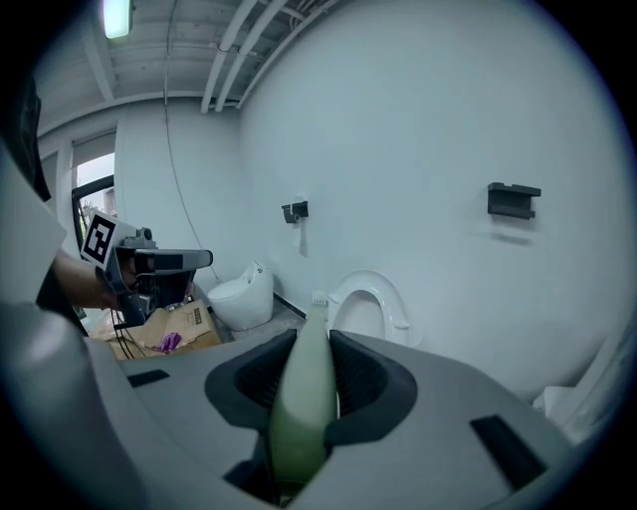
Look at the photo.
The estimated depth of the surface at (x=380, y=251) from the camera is 725 mm.
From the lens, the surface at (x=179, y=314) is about 894 mm away.
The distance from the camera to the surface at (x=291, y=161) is 1007 mm.
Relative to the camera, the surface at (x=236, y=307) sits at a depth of 1248 mm.
